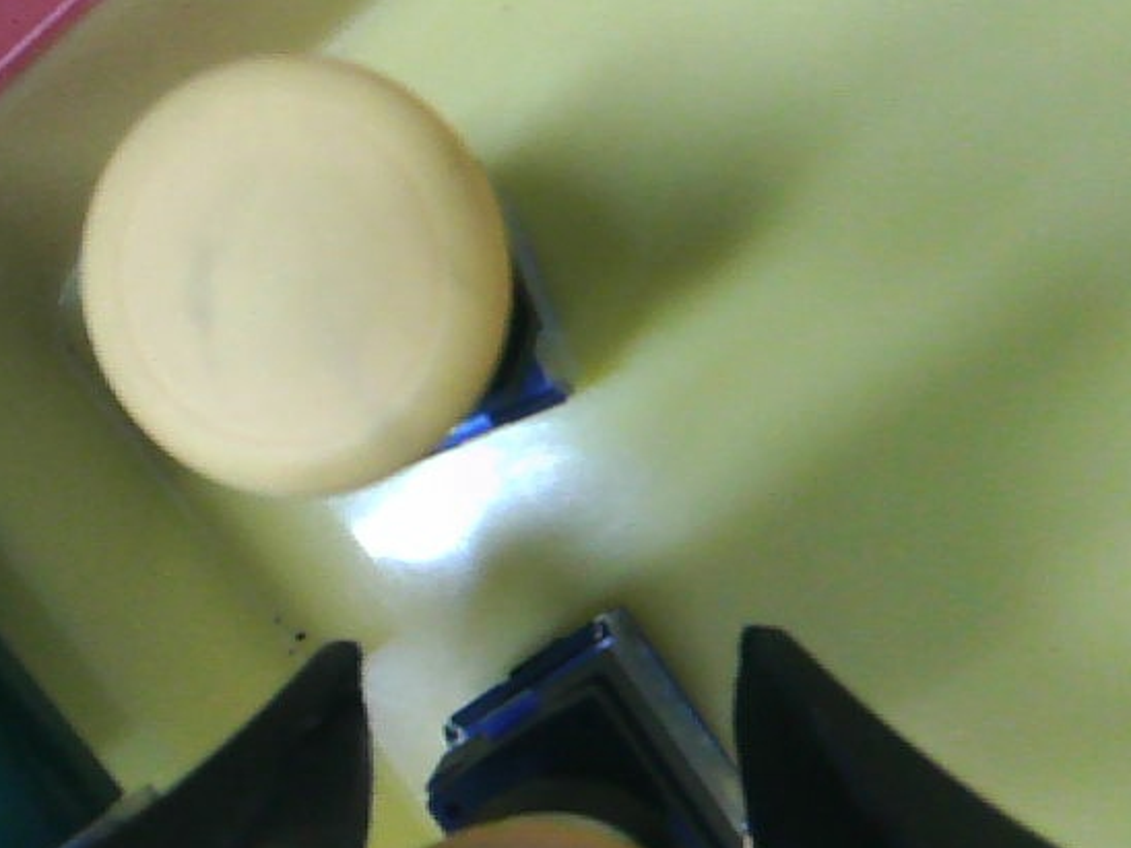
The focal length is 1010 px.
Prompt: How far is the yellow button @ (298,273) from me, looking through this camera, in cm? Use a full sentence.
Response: From where the picture was taken, the yellow button @ (298,273) is about 8.9 cm away.

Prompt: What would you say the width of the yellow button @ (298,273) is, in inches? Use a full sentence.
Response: Width-wise, the yellow button @ (298,273) comes in at 1.5 in.

